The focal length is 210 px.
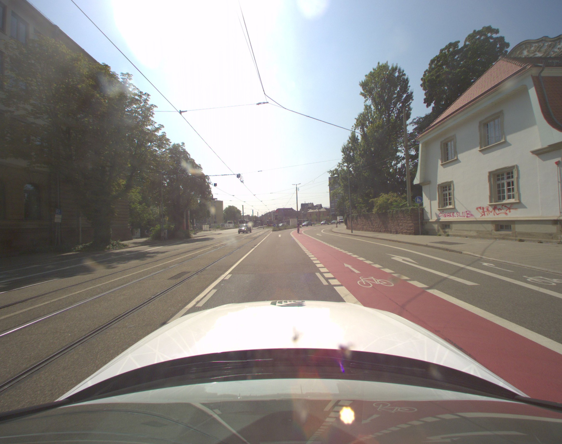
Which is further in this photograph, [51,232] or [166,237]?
[166,237]

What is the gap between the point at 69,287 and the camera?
563 cm

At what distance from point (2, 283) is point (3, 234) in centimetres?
1399

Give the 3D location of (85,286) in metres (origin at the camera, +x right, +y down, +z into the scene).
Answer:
(-5.35, 1.73, 5.63)

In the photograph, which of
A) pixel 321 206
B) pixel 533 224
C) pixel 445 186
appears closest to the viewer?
pixel 533 224

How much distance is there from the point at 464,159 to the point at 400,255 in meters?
9.88

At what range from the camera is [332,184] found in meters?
50.1

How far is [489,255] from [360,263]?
17.4ft

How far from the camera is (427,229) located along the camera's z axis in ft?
57.0

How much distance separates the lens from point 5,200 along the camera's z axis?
15.5 metres

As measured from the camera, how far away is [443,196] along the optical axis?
15767 mm

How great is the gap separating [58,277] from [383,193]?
2788 centimetres

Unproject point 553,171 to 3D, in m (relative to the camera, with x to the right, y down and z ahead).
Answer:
(11.82, -2.13, 9.25)

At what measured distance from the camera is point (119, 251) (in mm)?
15656

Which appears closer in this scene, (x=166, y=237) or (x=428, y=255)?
(x=428, y=255)

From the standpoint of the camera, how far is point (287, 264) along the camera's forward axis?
7775 millimetres

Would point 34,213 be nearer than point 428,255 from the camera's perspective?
No

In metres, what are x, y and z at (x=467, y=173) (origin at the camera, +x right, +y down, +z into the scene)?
(11.73, -2.97, 13.54)

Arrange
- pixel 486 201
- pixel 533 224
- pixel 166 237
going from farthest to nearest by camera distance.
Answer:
pixel 166 237 → pixel 486 201 → pixel 533 224

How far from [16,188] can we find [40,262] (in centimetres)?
956

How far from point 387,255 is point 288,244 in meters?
7.78

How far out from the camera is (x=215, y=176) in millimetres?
19662

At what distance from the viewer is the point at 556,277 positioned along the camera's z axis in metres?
5.22
